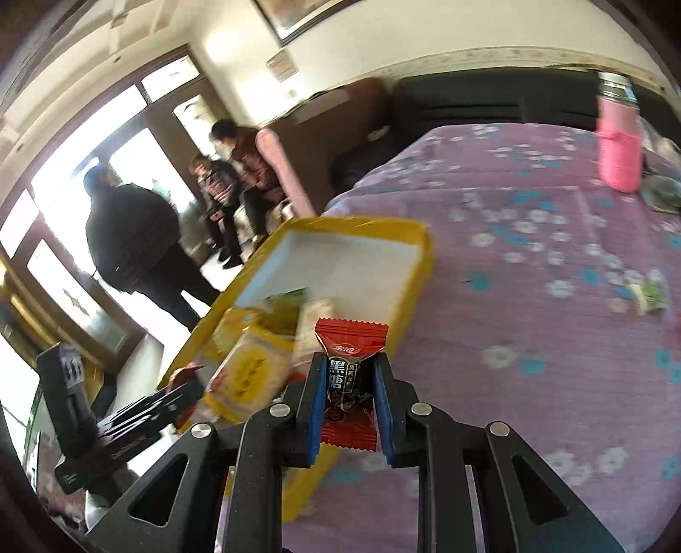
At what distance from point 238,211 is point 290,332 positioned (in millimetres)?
2168

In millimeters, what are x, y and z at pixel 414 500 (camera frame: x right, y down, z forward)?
(47, 146, 136)

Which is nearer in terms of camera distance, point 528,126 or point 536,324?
point 536,324

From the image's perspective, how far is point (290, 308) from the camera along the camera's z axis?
28.5 centimetres

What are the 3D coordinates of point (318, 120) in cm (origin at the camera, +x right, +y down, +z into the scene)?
(-15.5, -92.1, 117.5)

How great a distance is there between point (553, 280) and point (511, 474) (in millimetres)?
226

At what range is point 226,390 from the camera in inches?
8.76

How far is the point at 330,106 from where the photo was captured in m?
1.191

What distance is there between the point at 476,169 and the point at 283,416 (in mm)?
459

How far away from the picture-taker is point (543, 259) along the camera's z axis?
215mm

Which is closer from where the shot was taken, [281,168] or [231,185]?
[281,168]

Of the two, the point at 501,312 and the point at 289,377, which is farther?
the point at 289,377

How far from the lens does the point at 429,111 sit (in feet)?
3.918

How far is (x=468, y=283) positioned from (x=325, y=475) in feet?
0.718

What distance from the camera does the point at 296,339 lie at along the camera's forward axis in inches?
9.87

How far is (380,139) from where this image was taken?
1353mm

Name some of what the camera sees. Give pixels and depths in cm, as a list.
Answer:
- small red candy (350, 374): 11.2 cm

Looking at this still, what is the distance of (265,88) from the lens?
1.984m
